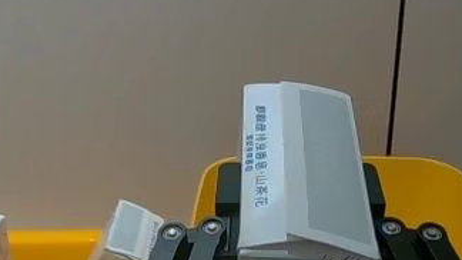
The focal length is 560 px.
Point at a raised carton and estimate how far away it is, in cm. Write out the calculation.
Location: (303, 183)
Edges: (241, 192), (367, 192)
Size in the image = 367 - 241 = 126 px
Real size: about 3.3 cm
Distance from the camera = focal length * real size / size in the image = 560 * 3.3 / 126 = 14.7 cm
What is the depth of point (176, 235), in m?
0.147
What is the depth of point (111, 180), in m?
0.483
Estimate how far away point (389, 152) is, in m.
0.478
